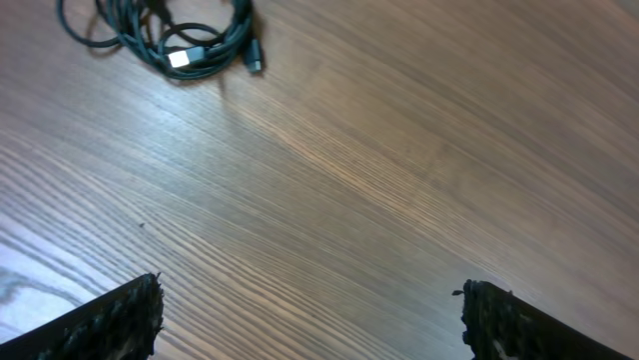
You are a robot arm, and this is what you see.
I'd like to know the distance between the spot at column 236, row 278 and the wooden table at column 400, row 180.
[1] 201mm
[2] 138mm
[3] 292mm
1
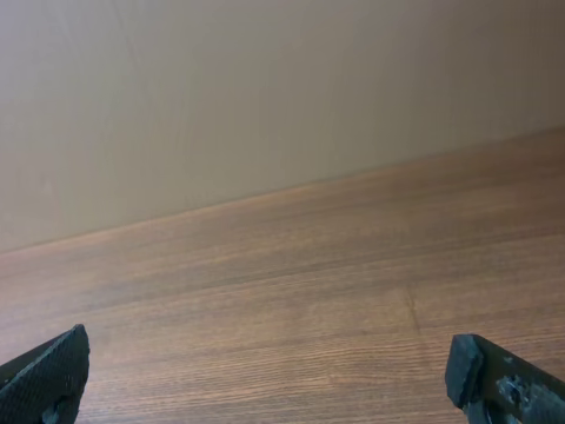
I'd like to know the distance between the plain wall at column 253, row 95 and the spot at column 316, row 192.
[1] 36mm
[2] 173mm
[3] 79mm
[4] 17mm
2
